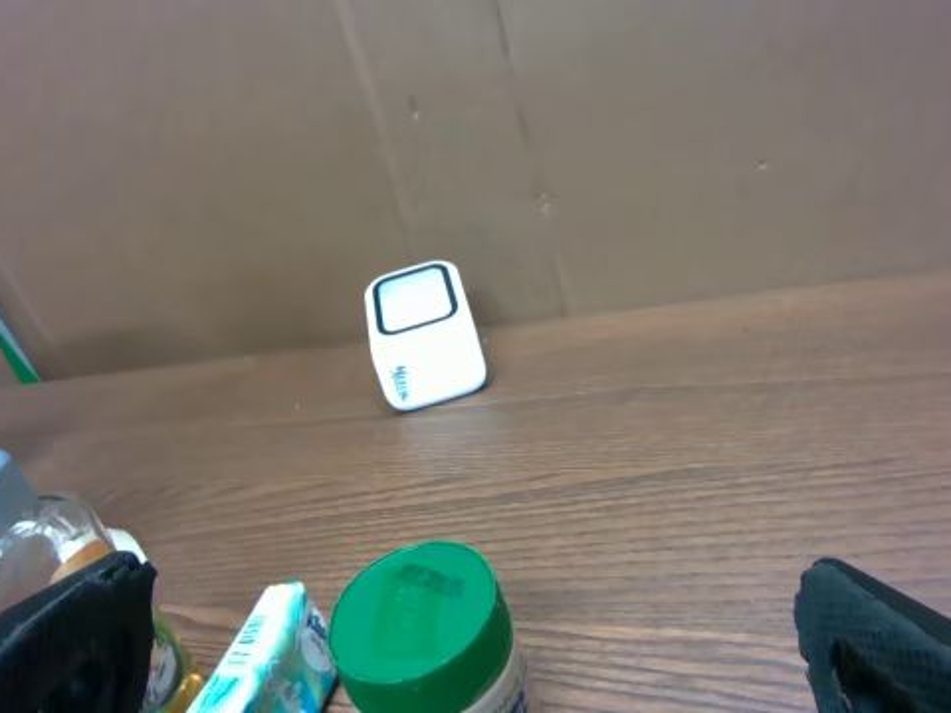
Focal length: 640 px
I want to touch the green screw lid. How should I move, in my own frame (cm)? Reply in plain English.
2.6 cm to the left, 11.2 cm down and 9.8 cm forward in the gripper frame.
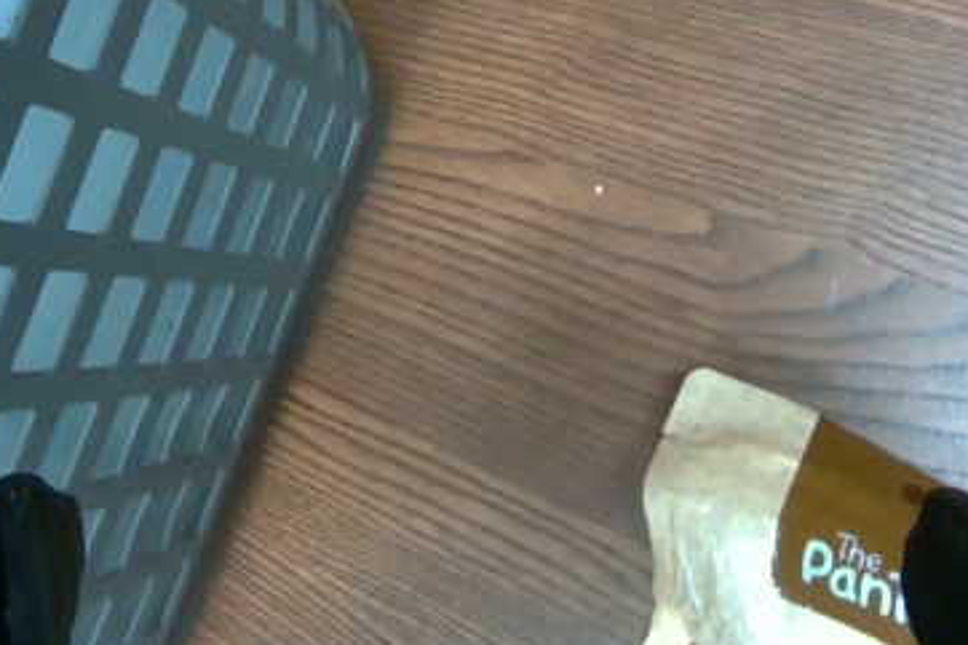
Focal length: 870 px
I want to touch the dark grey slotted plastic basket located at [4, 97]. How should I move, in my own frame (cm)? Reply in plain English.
9.6 cm to the left, 1.8 cm up and 9.6 cm forward in the gripper frame.
